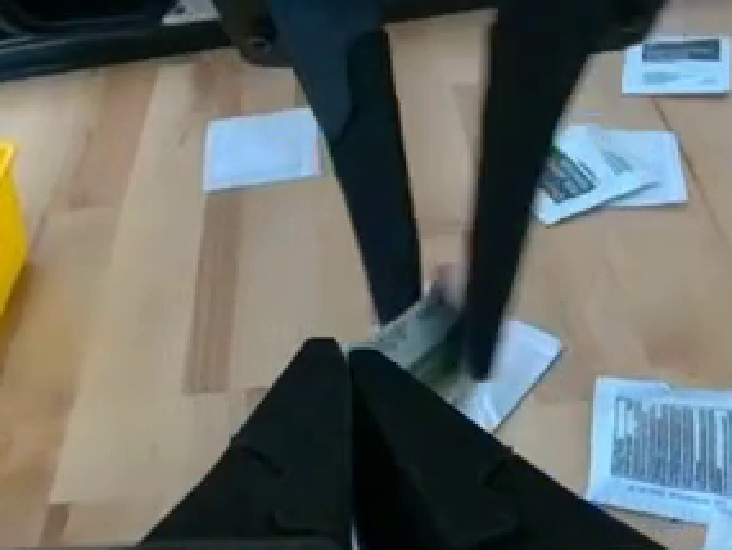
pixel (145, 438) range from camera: 0.307m.
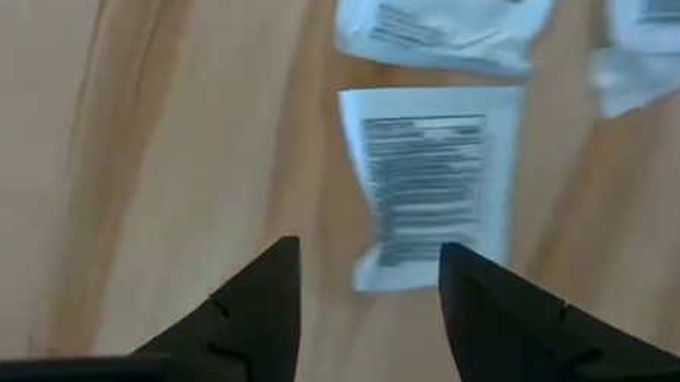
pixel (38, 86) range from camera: 0.109m.
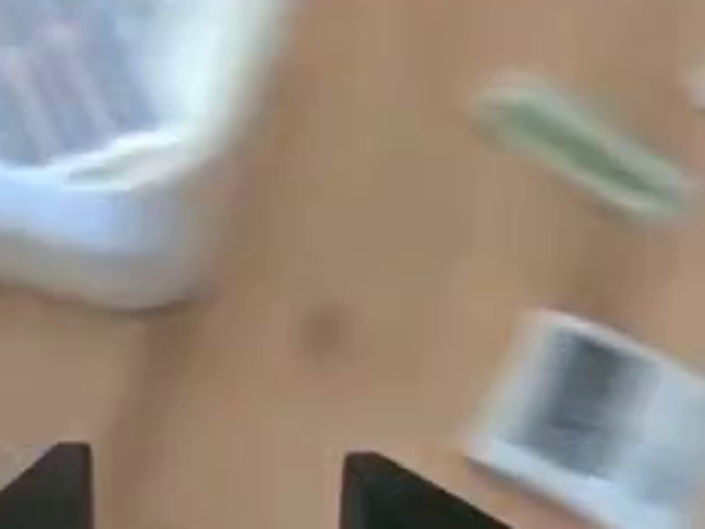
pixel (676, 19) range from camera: 0.334m.
